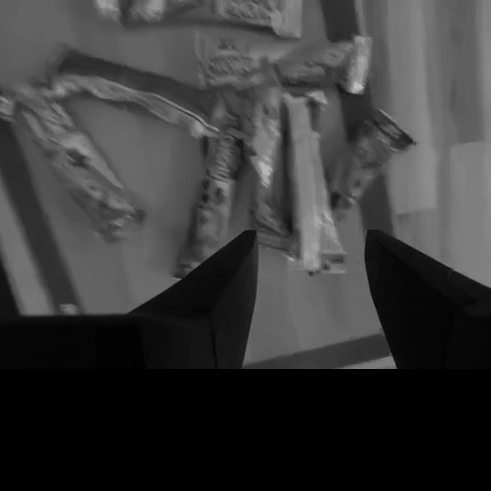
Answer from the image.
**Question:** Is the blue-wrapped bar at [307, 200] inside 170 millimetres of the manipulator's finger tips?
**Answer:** Yep

